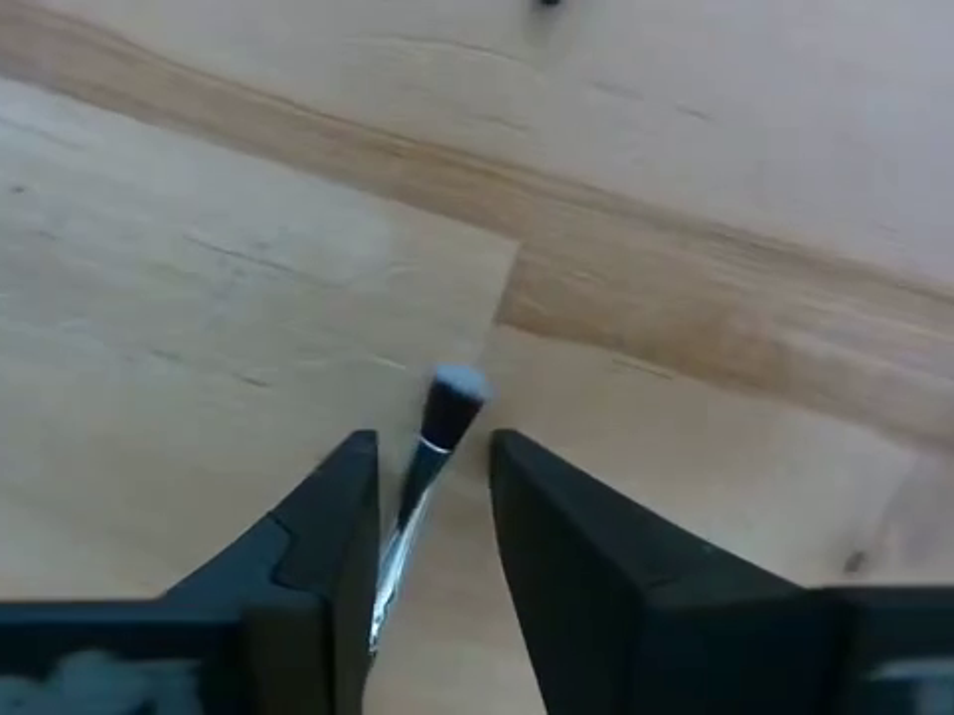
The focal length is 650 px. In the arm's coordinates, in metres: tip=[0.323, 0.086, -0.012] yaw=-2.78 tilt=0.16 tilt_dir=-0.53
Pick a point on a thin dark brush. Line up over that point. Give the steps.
Thin dark brush: pixel (440, 426)
Spot straight below the gripper: (448, 461)
Gap right in the picture ≈ -0.001 m
Gap up in the picture ≈ 0.006 m
Picture right, in the arm's axes = (cos(yaw), sin(yaw)) = (cos(-2.78), sin(-2.78)) = (-0.935, -0.354)
Picture up, in the arm's axes = (-sin(yaw), cos(yaw)) = (0.354, -0.935)
Move = gap right * picture right + gap up * picture up = -0.001 * (-0.935, -0.354) + 0.006 * (0.354, -0.935) = (0.003, -0.005) m
New position = tip + move = (0.323, 0.086) + (0.003, -0.005) = (0.326, 0.081) m
Distance to move = sqrt(0.003^2 + (-0.005)^2) = 0.006 m
Already lined up (within 0.02 m)? 0.006 < 0.02, so yes
